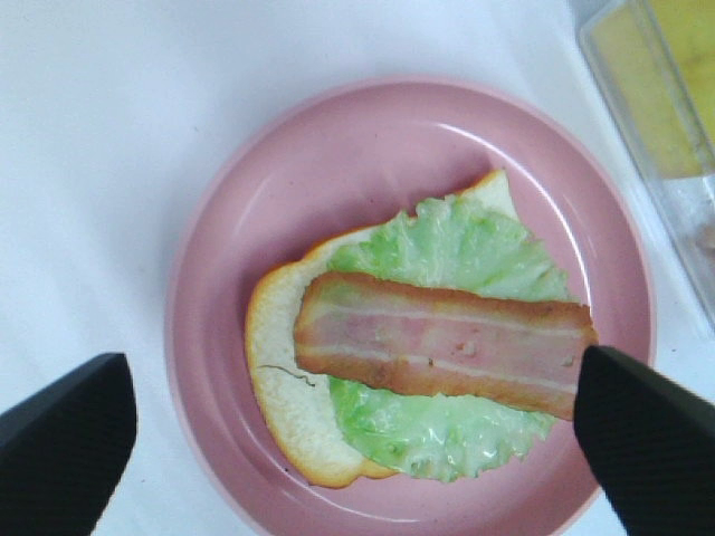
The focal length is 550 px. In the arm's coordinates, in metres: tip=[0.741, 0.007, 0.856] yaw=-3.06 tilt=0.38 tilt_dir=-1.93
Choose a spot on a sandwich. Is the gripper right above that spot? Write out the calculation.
Sandwich: at (359, 402)
Where the gripper would land: (307, 317)
Gap right in the picture ~ 0.023 m
Gap up in the picture ~ -0.035 m
Picture right, in the arm's axes = (cos(yaw), sin(yaw)) = (cos(-3.06), sin(-3.06)) = (-0.997, -0.082)
Picture up, in the arm's axes = (-sin(yaw), cos(yaw)) = (0.082, -0.997)
Move = gap right * picture right + gap up * picture up = 0.023 * (-0.997, -0.082) + (-0.035) * (0.082, -0.997) = (-0.026, 0.033) m
Target = tip + move = (0.741, 0.007) + (-0.026, 0.033) = (0.715, 0.040) m
Distance to move = sqrt((-0.026)**2 + 0.033**2) = 0.042 m
Lined up (within 0.02 m)? 0.042 >= 0.02, so no
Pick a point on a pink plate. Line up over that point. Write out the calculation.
Pink plate: at (375, 145)
Where the gripper would land: (307, 317)
Gap right in the picture ~ 0.032 m
Gap up in the picture ~ 0.074 m
Picture right, in the arm's axes = (cos(yaw), sin(yaw)) = (cos(-3.06), sin(-3.06)) = (-0.997, -0.082)
Picture up, in the arm's axes = (-sin(yaw), cos(yaw)) = (0.082, -0.997)
Move = gap right * picture right + gap up * picture up = 0.032 * (-0.997, -0.082) + 0.074 * (0.082, -0.997) = (-0.026, -0.076) m
Target = tip + move = (0.741, 0.007) + (-0.026, -0.076) = (0.715, -0.069) m
Distance to move = sqrt((-0.026)**2 + (-0.076)**2) = 0.080 m
Lined up before moving (within 0.02 m)? 0.080 >= 0.02, so no
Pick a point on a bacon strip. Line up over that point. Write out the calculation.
Bacon strip: at (406, 340)
Where the gripper would land: (307, 317)
Gap right in the picture ~ 0.040 m
Gap up in the picture ~ -0.009 m
Picture right, in the arm's axes = (cos(yaw), sin(yaw)) = (cos(-3.06), sin(-3.06)) = (-0.997, -0.082)
Picture up, in the arm's axes = (-sin(yaw), cos(yaw)) = (0.082, -0.997)
Move = gap right * picture right + gap up * picture up = 0.040 * (-0.997, -0.082) + (-0.009) * (0.082, -0.997) = (-0.041, 0.006) m
Target = tip + move = (0.741, 0.007) + (-0.041, 0.006) = (0.700, 0.013) m
Distance to move = sqrt((-0.041)**2 + 0.006**2) = 0.041 m
Lined up before moving (within 0.02 m)? 0.041 >= 0.02, so no
